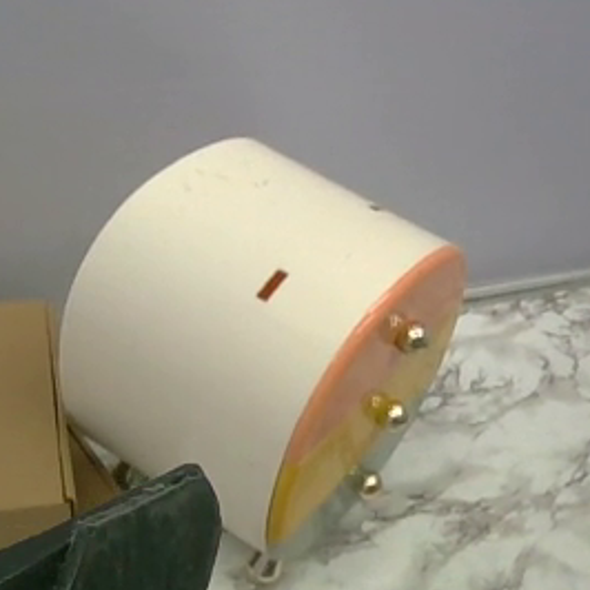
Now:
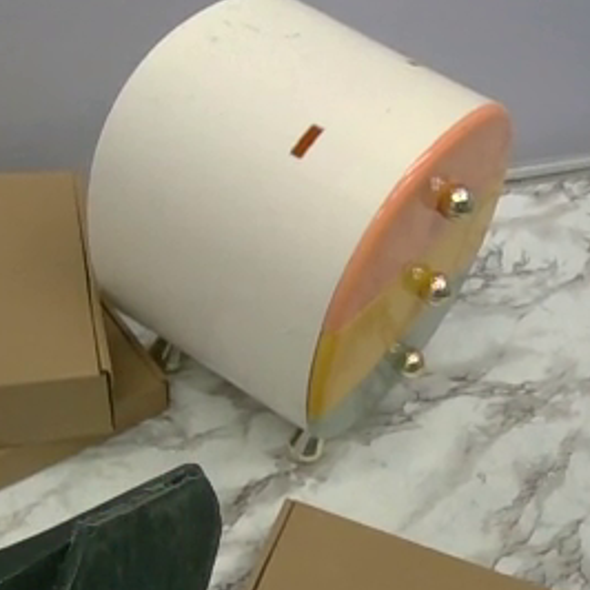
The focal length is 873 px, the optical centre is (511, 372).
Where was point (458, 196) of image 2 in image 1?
[414, 333]
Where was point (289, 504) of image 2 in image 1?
out of view
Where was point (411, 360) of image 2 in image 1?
[369, 483]
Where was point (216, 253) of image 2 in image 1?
[182, 388]
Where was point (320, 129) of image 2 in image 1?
[285, 274]
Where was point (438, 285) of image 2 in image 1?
[395, 412]
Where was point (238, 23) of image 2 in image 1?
[210, 172]
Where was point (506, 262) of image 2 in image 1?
[464, 380]
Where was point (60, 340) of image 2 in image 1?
[26, 468]
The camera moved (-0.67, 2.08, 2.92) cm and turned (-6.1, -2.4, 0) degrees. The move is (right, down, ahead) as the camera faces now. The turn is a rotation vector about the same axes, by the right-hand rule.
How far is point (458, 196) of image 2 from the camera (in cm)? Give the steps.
In image 1: (414, 333)
Lens distortion: small
Corrected for the turn = (414, 333) rotated by (6.1, 2.4, 0) degrees = (450, 239)
Disparity in y = 239 − 196 = 43 px
Pixels from centre = 239 − 372 = -133 px
Depth = (focal length × move down − pixels from centre × move ahead) ÷ disparity = (873 × 2.08 − (-133) × 2.92) ÷ 43 = (1815.84 − (-388.36)) ÷ 43 = 2204.2 ÷ 43 = 51.3 cm
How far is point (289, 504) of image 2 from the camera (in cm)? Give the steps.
In image 1: out of view, so can't triangulate
Depth by eye ≈ 56.3 cm
